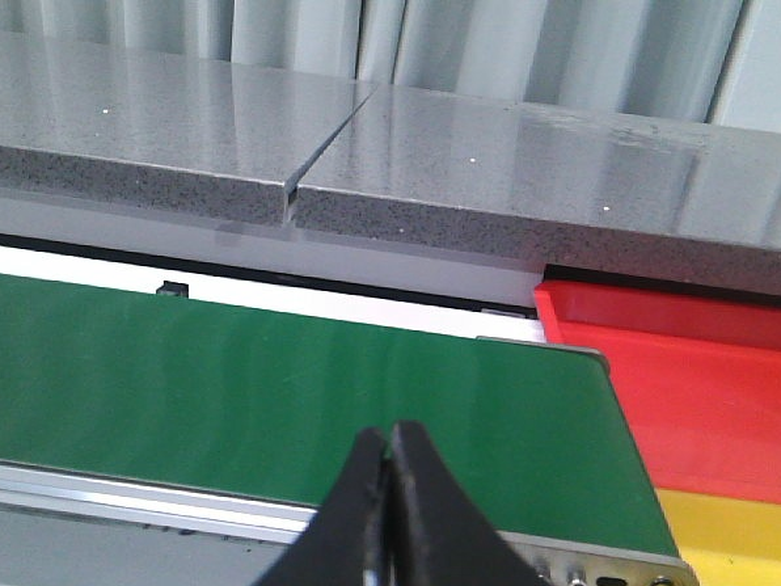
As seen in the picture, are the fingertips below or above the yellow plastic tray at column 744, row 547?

above

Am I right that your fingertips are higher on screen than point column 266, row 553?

yes

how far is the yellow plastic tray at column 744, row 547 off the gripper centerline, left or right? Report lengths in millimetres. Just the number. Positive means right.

185

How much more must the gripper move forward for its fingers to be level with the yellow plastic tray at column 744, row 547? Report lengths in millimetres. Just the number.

178

